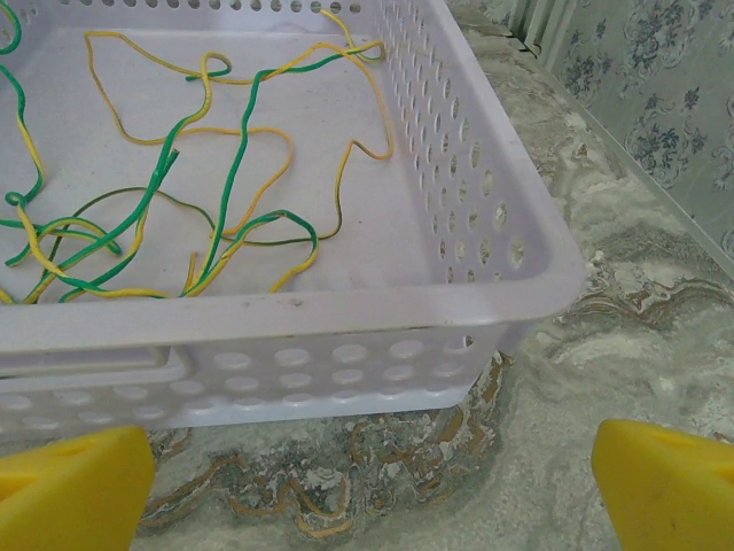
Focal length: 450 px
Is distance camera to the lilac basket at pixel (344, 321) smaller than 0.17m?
Yes.
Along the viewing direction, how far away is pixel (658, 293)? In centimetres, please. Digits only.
20.7
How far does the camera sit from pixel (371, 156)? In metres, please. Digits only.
0.252
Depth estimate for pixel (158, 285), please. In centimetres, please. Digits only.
18.6
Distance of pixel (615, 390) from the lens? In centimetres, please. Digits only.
17.3
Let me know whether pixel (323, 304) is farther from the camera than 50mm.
Yes.
